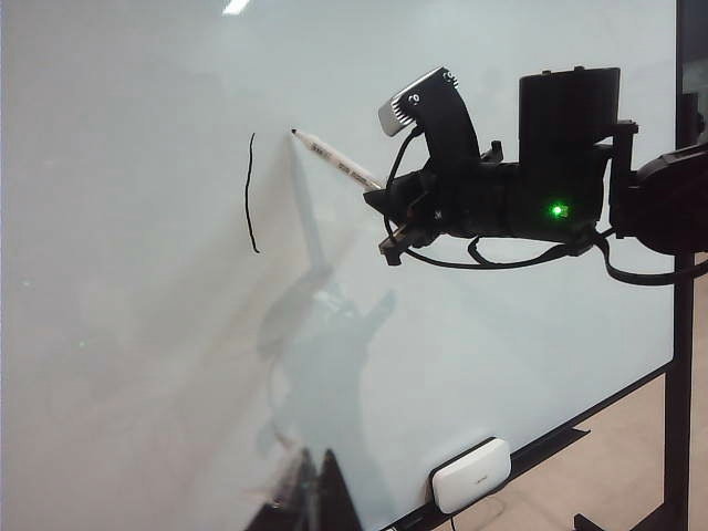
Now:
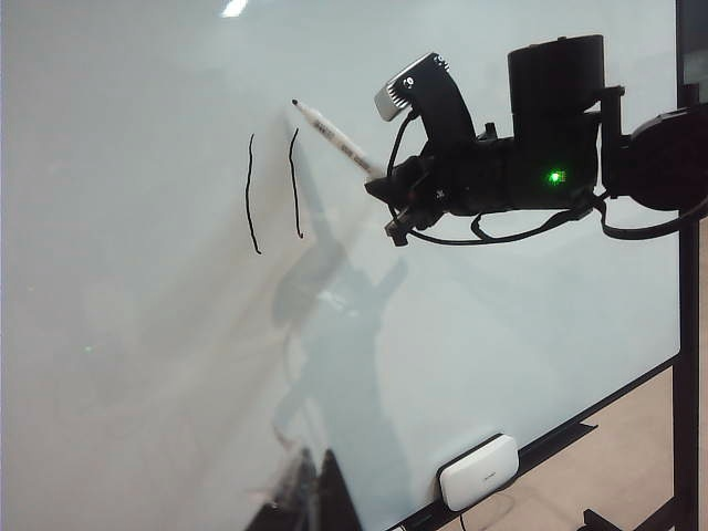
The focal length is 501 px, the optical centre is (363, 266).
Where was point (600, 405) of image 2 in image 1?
[592, 410]
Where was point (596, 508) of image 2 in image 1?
[587, 513]
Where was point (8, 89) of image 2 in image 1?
[9, 83]
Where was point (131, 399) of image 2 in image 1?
[125, 396]
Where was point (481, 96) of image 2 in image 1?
[481, 101]
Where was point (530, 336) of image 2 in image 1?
[524, 341]
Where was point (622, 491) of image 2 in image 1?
[612, 497]
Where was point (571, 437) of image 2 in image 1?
[563, 442]
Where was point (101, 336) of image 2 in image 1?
[96, 333]
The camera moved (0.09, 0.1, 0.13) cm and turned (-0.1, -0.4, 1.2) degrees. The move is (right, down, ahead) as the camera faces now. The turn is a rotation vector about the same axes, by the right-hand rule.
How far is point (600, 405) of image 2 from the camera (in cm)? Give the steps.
Same point in image 1: (592, 410)
Lens distortion: small
Without the rotation = (592, 410) rotated by (0.1, 0.4, -1.2) degrees = (599, 405)
Parallax in x = 599 - 600 = -1 px, too small to triangulate
Depth by eye: about 84.3 cm
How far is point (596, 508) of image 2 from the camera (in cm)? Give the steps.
Same point in image 1: (587, 513)
Lens distortion: small
Without the rotation = (587, 513) rotated by (0.1, 0.4, -1.2) degrees = (596, 508)
Parallax in x = 596 - 596 = 0 px, too small to triangulate
Depth by eye: about 145.3 cm
